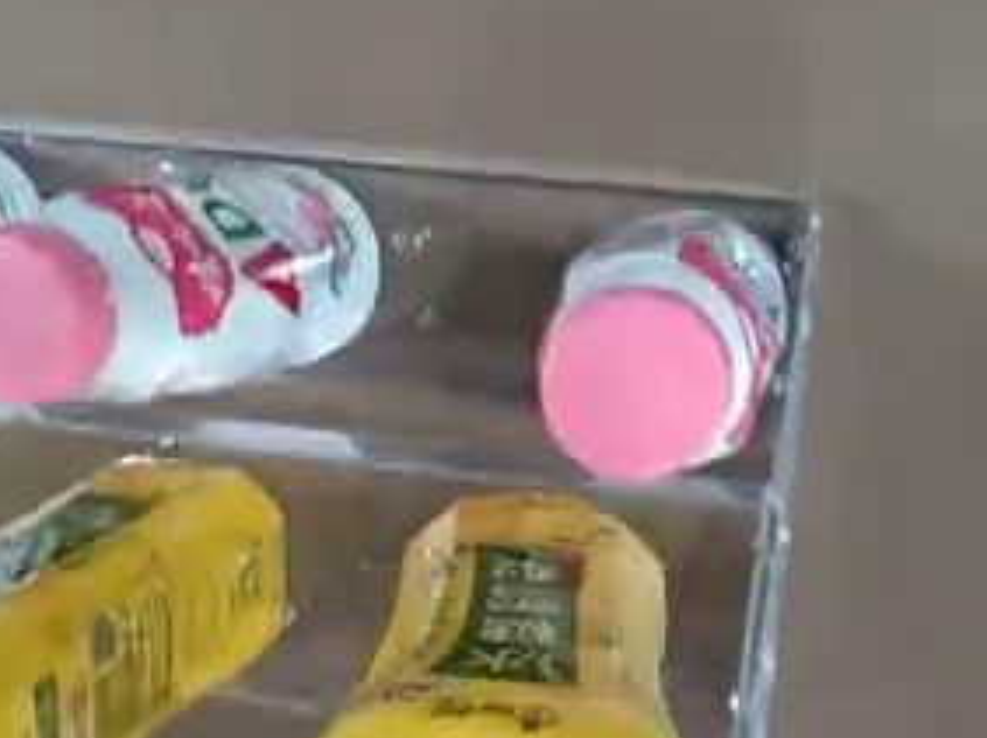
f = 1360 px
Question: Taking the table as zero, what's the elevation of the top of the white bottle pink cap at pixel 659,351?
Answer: Approximately 0.200 m.

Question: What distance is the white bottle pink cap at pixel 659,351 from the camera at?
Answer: Approximately 0.276 m.

